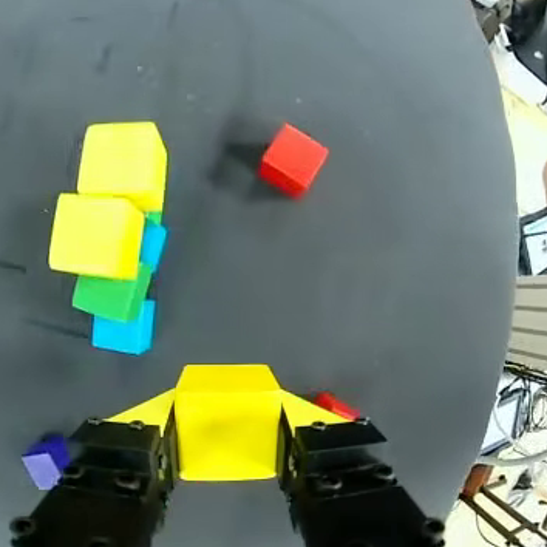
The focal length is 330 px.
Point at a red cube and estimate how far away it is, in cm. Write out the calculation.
Location: (292, 163)
Endpoints: (269, 148), (316, 175)
Size in pixels = √((316 − 269)² + (175 − 148)²) = 54 px
True size ≈ 3.1 cm
Distance = focal length × true size / size in pixels = 330 × 3.1 / 54 = 18.9 cm
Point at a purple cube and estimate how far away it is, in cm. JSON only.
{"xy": [45, 461], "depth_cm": 17.1}
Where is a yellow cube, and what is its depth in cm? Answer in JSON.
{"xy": [124, 155], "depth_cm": 11.8}
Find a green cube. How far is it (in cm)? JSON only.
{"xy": [99, 295], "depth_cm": 14.5}
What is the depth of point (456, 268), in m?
0.21
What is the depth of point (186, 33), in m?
0.21
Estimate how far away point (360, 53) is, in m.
0.21
